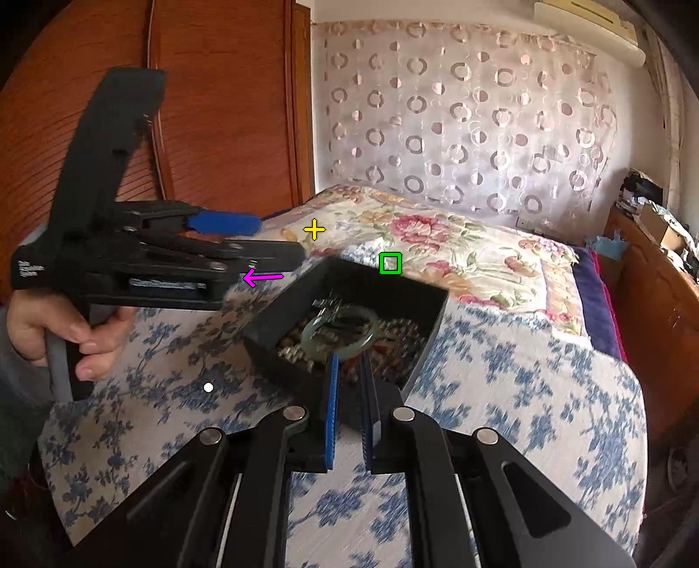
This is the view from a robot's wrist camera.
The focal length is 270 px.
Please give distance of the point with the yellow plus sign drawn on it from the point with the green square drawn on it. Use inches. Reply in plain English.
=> It comes to 13.8 inches.
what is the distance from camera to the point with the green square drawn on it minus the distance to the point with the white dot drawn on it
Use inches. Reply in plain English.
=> Estimated 26.4 inches.
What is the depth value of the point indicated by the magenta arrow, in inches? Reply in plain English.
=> Depth: 13.6 inches.
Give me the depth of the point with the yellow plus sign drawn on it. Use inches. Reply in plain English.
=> Estimated at 40.7 inches.
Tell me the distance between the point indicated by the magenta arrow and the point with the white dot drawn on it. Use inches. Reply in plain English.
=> Straight line: 6.7 inches.
